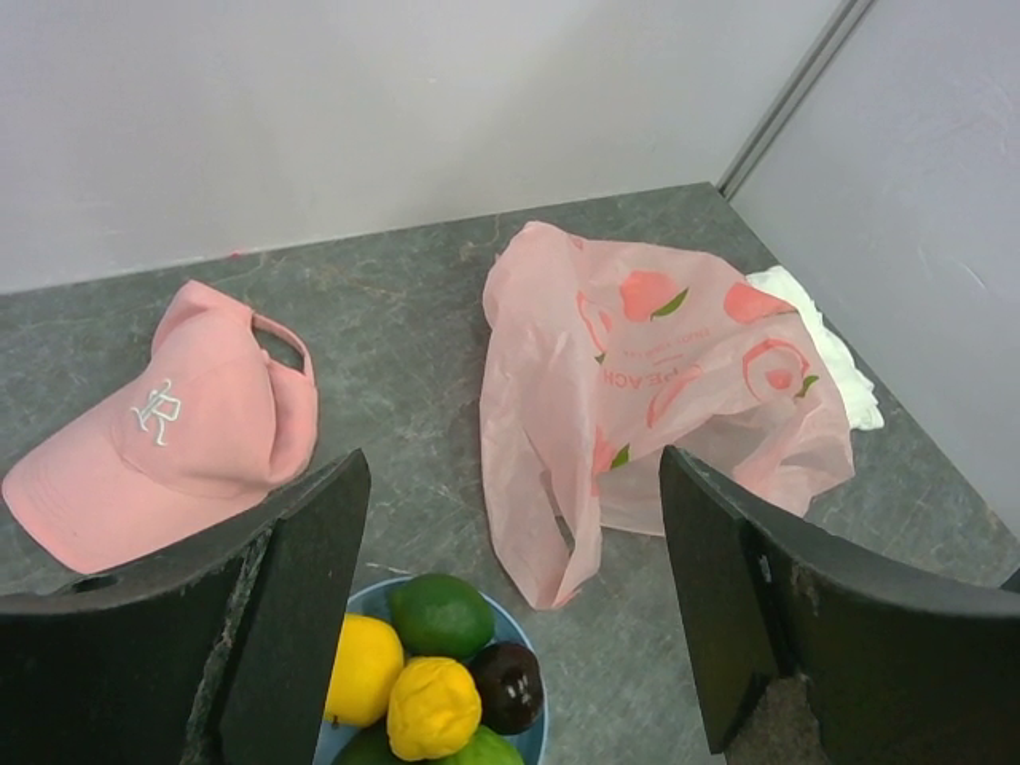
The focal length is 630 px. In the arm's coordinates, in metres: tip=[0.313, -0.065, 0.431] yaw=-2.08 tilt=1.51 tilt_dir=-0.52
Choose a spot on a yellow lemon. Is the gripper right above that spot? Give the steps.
Yellow lemon: pixel (364, 671)
Going straight down, the gripper lands at: (389, 701)
Error right in the picture: about -0.018 m
Error up in the picture: about 0.018 m
Picture right, in the arm's axes = (cos(yaw), sin(yaw)) = (cos(-2.08), sin(-2.08)) = (-0.487, -0.873)
Picture up, in the arm's axes = (-sin(yaw), cos(yaw)) = (0.873, -0.487)
Move = error right * picture right + error up * picture up = -0.018 * (-0.487, -0.873) + 0.018 * (0.873, -0.487) = (0.024, 0.007) m
New position = tip + move = (0.313, -0.065) + (0.024, 0.007) = (0.337, -0.058) m
Distance to move = sqrt(0.024^2 + 0.007^2) = 0.025 m
Lined up (within 0.02 m)? 0.025 >= 0.02, so no
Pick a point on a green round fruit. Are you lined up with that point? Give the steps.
Green round fruit: pixel (442, 612)
Going straight down, the gripper lands at: (389, 701)
Error right in the picture: about 0.034 m
Error up in the picture: about 0.065 m
Picture right, in the arm's axes = (cos(yaw), sin(yaw)) = (cos(-2.08), sin(-2.08)) = (-0.487, -0.873)
Picture up, in the arm's axes = (-sin(yaw), cos(yaw)) = (0.873, -0.487)
Move = error right * picture right + error up * picture up = 0.034 * (-0.487, -0.873) + 0.065 * (0.873, -0.487) = (0.040, -0.061) m
New position = tip + move = (0.313, -0.065) + (0.040, -0.061) = (0.353, -0.126) m
Distance to move = sqrt(0.040^2 + (-0.061)^2) = 0.073 m
Lined up (within 0.02 m)? 0.073 >= 0.02, so no
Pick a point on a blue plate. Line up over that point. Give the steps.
Blue plate: pixel (534, 741)
Going straight down, the gripper lands at: (389, 701)
Error right in the picture: about 0.119 m
Error up in the picture: about -0.014 m
Picture right, in the arm's axes = (cos(yaw), sin(yaw)) = (cos(-2.08), sin(-2.08)) = (-0.487, -0.873)
Picture up, in the arm's axes = (-sin(yaw), cos(yaw)) = (0.873, -0.487)
Move = error right * picture right + error up * picture up = 0.119 * (-0.487, -0.873) + (-0.014) * (0.873, -0.487) = (-0.070, -0.097) m
New position = tip + move = (0.313, -0.065) + (-0.070, -0.097) = (0.243, -0.162) m
Distance to move = sqrt((-0.070)^2 + (-0.097)^2) = 0.120 m
Lined up to begin with (within 0.02 m)? 0.120 >= 0.02, so no
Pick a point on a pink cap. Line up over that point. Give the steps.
Pink cap: pixel (176, 423)
Going straight down, the gripper lands at: (389, 701)
Error right in the picture: about -0.184 m
Error up in the picture: about 0.181 m
Picture right, in the arm's axes = (cos(yaw), sin(yaw)) = (cos(-2.08), sin(-2.08)) = (-0.487, -0.873)
Picture up, in the arm's axes = (-sin(yaw), cos(yaw)) = (0.873, -0.487)
Move = error right * picture right + error up * picture up = -0.184 * (-0.487, -0.873) + 0.181 * (0.873, -0.487) = (0.248, 0.072) m
New position = tip + move = (0.313, -0.065) + (0.248, 0.072) = (0.561, 0.007) m
Distance to move = sqrt(0.248^2 + 0.072^2) = 0.258 m
Lined up to begin with (within 0.02 m)? 0.258 >= 0.02, so no
